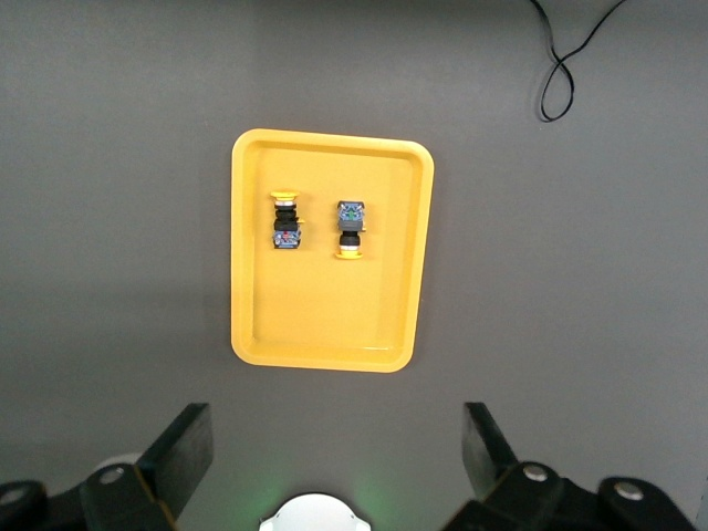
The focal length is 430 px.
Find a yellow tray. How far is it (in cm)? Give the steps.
Location: (311, 309)
Edge pixels: (318, 367), (334, 136)
Apparent span = √((334 - 318)² + (367 - 136)²) = 232 px
Real span ≈ 33.5 cm
Depth = focal length · real span / apparent span = 430 · 33.5 / 232 = 62.1 cm
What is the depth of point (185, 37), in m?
0.550
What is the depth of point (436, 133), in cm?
58.5
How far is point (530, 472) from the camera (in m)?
0.104
